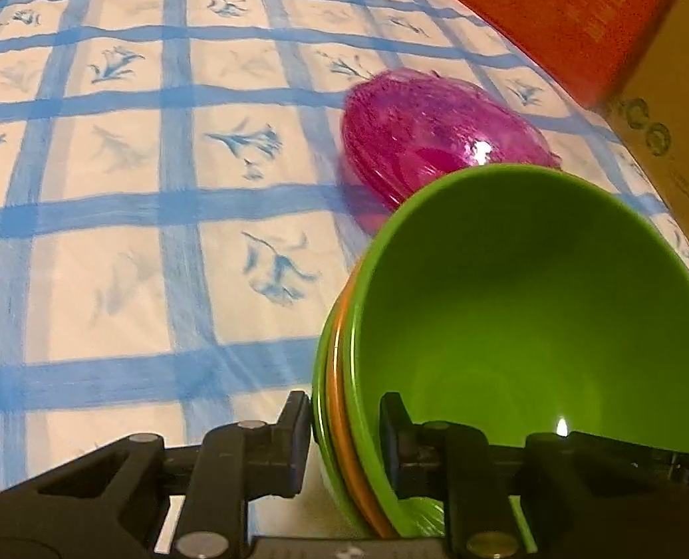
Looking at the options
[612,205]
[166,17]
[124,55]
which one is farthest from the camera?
[166,17]

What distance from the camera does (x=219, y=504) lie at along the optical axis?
70 millimetres

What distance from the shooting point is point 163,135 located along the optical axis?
1.134 ft

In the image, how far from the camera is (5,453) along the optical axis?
7.88 inches

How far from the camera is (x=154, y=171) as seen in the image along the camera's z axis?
32.4 cm

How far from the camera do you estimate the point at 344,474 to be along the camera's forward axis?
114 millimetres

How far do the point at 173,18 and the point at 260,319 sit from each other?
1.183ft

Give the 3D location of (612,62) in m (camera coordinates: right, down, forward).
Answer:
(0.334, -0.272, 0.510)

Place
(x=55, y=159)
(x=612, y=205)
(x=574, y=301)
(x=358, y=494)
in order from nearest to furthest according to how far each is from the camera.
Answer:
(x=358, y=494) → (x=612, y=205) → (x=574, y=301) → (x=55, y=159)

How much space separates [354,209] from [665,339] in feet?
0.75

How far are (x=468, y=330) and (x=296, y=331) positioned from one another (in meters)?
0.12

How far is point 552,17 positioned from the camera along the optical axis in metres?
0.55

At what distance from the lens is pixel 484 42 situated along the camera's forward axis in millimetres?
582

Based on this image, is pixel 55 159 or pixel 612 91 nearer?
pixel 55 159

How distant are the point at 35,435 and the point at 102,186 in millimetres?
173

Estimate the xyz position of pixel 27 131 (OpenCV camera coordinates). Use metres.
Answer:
(-0.246, -0.115, 0.316)

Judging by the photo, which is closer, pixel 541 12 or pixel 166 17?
pixel 166 17

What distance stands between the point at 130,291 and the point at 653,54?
612 millimetres

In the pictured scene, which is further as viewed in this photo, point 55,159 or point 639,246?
point 55,159

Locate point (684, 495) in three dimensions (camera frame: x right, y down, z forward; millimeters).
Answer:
(56, 36, 62)

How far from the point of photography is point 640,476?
74mm

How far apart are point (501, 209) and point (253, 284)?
17.0cm

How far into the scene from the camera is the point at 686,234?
1.536ft
